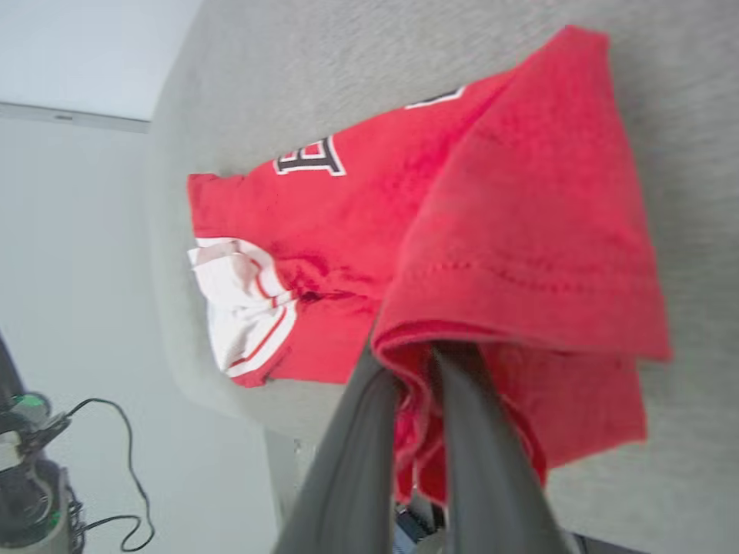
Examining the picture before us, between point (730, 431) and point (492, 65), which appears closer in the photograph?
point (730, 431)

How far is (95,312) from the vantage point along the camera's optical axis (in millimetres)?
890

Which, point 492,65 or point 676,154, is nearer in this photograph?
point 676,154

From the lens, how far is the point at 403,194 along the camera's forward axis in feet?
0.580

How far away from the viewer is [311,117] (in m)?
0.244

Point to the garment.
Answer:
(524, 208)

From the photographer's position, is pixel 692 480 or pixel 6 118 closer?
pixel 692 480

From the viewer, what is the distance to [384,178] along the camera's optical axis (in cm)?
18.2

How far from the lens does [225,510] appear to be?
38.43 inches

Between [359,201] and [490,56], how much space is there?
0.091 meters

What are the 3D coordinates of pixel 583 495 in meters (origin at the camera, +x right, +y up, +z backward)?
(0.088, -0.091, -0.145)

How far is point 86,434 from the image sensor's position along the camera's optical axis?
840mm

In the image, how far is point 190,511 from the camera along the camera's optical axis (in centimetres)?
93.1

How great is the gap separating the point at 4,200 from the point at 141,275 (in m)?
0.305

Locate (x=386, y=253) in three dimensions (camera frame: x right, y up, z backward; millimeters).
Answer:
(9, 12, -193)

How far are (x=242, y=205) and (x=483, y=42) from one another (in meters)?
0.213

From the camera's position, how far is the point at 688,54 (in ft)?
0.325

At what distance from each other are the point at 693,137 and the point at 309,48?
0.730 feet
